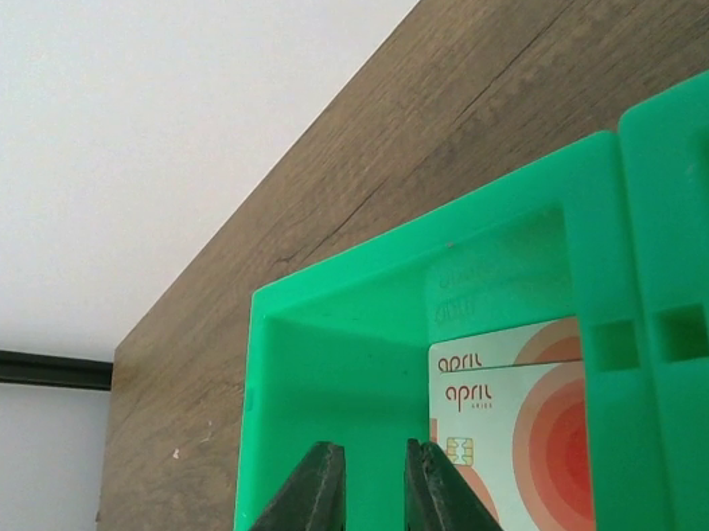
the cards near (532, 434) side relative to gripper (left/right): Right.
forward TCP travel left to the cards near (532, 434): 5.1 cm.
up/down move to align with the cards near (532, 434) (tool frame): 3.5 cm down.
